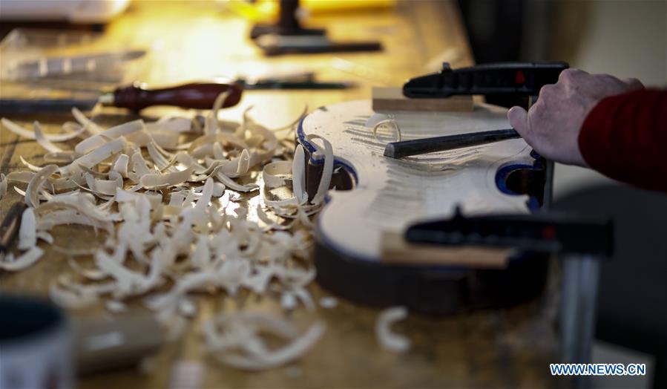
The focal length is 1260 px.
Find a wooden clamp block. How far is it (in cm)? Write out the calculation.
Pixel: (418, 104)
Edge pixels: (373, 99), (472, 106)
Apparent span = sqrt((472 - 373)^2 + (106 - 99)^2) = 99 px
Real span ≈ 9.3 cm
Depth = focal length * real span / apparent span = 1260 * 9.3 / 99 = 118.4 cm
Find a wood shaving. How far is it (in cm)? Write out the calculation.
Pixel: (386, 332)
Edge pixels: (389, 308), (394, 352)
Apparent span = sqrt((394 - 389)^2 + (352 - 308)^2) = 44 px
Real span ≈ 3.0 cm
Depth = focal length * real span / apparent span = 1260 * 3.0 / 44 = 85.9 cm
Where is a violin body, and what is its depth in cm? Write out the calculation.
Pixel: (415, 203)
Edge pixels: (300, 142), (544, 258)
Apparent span = sqrt((544 - 300)^2 + (258 - 142)^2) = 270 px
Real span ≈ 20.7 cm
Depth = focal length * real span / apparent span = 1260 * 20.7 / 270 = 96.6 cm
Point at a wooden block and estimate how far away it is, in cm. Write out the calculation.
Pixel: (441, 255)
Edge pixels: (383, 249), (506, 260)
Apparent span = sqrt((506 - 383)^2 + (260 - 249)^2) = 123 px
Real span ≈ 8.4 cm
Depth = focal length * real span / apparent span = 1260 * 8.4 / 123 = 86.0 cm
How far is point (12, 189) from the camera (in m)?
1.089
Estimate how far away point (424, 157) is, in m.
1.068
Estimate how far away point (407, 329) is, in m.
0.866
